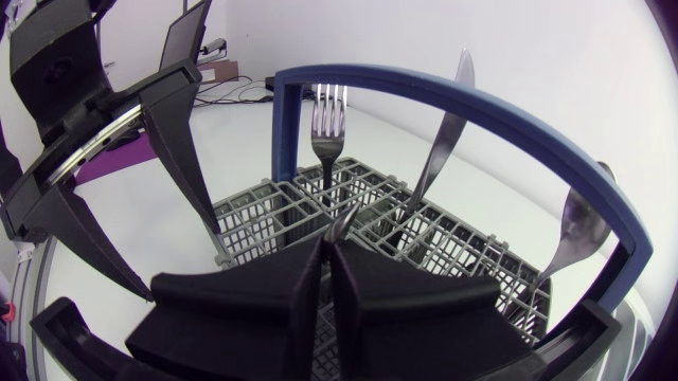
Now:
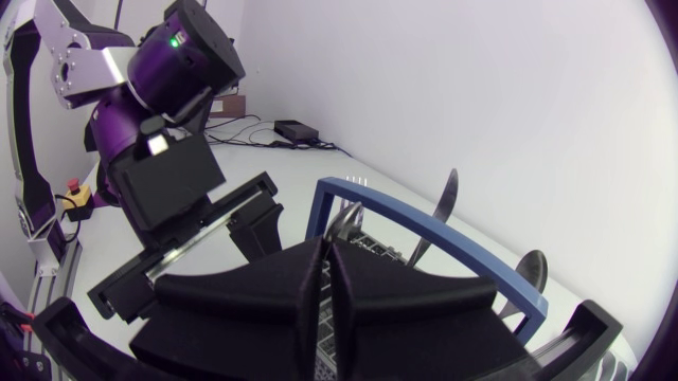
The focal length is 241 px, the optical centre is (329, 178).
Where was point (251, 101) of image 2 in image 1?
[242, 64]
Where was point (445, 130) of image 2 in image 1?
[447, 66]
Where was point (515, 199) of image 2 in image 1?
hidden
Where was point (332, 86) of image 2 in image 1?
[322, 34]
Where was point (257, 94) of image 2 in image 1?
[247, 55]
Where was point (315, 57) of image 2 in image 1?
[302, 9]
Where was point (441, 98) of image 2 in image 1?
[440, 33]
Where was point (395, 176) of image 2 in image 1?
[396, 120]
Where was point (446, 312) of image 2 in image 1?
on the gripper
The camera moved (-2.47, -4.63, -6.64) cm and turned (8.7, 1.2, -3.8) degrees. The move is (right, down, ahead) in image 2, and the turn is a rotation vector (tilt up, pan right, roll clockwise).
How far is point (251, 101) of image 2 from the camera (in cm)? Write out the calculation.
Match in image 1: (242, 64)
Lens distortion: too large to triangulate
Estimated depth ≈ 191.4 cm
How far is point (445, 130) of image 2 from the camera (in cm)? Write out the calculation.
Match in image 1: (447, 66)
Lens distortion: too large to triangulate
Estimated depth ≈ 60.6 cm
